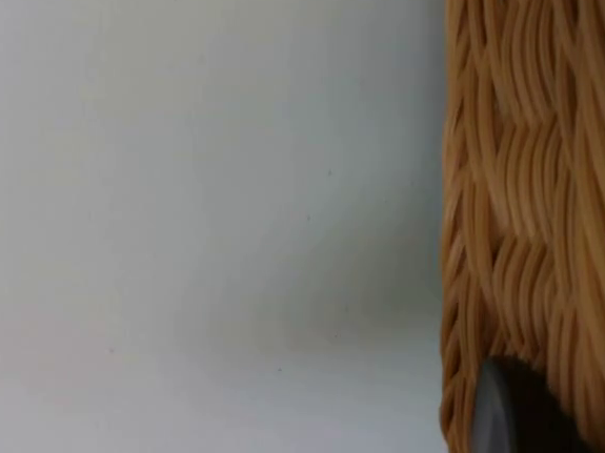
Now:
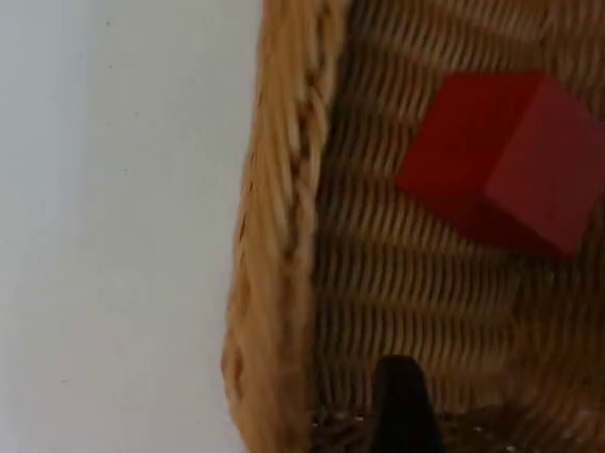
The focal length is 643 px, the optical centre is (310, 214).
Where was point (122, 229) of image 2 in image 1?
[178, 185]
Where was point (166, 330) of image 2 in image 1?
[219, 302]
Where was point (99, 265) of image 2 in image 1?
[150, 225]
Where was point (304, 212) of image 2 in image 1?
moved
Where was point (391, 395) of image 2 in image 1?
on the gripper
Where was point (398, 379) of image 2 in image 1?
on the gripper
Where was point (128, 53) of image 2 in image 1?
out of view
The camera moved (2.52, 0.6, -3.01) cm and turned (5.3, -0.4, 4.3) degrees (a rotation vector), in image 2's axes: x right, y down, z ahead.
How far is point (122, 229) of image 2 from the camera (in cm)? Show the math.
Same point in image 1: (178, 185)
Lens distortion: small
Without the rotation = (178, 185) rotated by (-5.3, 0.4, -4.3) degrees = (183, 254)
Disparity in x = 183 - 122 = 61 px
Pixels from centre = 183 - 310 = -127 px
Depth = (focal length · move right - pixels from centre · move ahead) / disparity = (643 · 2.52 - (-127) · (-3.01)) / 61 = (1620.36 - 382.27) / 61 = 1238.09 / 61 = 20.3 cm
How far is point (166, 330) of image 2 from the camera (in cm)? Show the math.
Same point in image 1: (219, 302)
Lens distortion: small
Without the rotation = (219, 302) rotated by (-5.3, 0.4, -4.3) degrees = (231, 370)
Disparity in x = 231 - 166 = 65 px
Pixels from centre = 231 - 310 = -79 px
Depth = (focal length · move right - pixels from centre · move ahead) / disparity = (643 · 2.52 - (-79) · (-3.01)) / 65 = (1620.36 - 237.79) / 65 = 1382.57 / 65 = 21.3 cm
